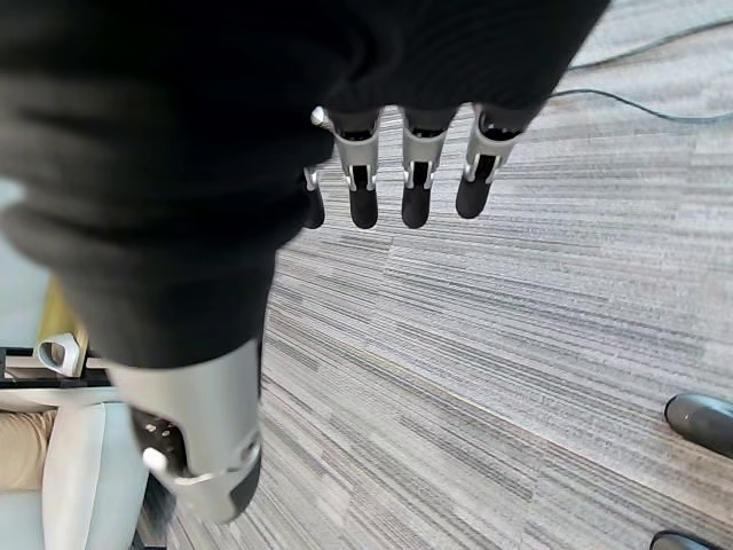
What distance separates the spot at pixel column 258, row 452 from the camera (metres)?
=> 0.083
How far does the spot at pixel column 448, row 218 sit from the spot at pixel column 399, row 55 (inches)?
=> 28.1
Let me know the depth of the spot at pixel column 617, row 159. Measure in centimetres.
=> 54.8
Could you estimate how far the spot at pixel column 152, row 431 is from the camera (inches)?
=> 2.6
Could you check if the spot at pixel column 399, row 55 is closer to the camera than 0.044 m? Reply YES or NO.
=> NO
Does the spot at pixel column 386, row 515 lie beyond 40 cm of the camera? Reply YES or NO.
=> YES
